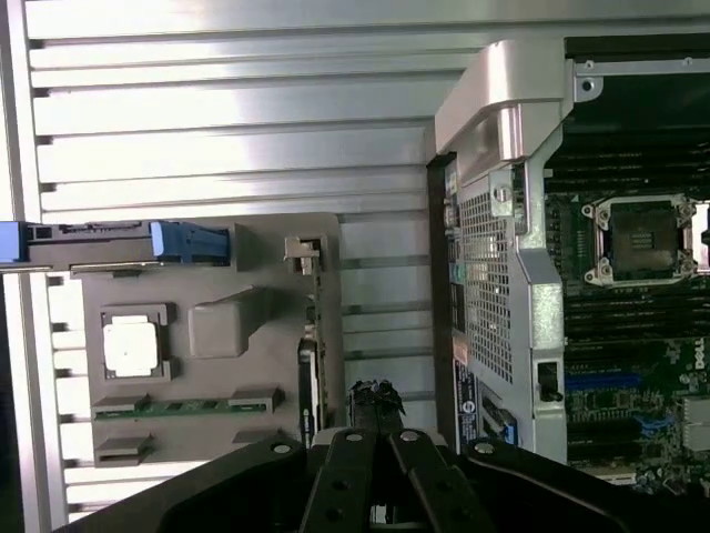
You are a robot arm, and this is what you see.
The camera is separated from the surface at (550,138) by 23 centimetres.
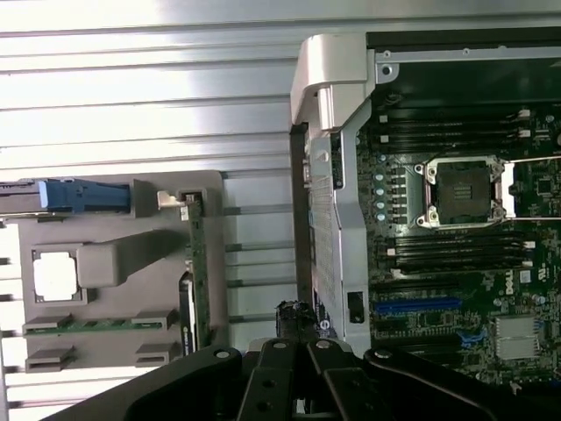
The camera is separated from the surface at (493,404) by 8 centimetres.
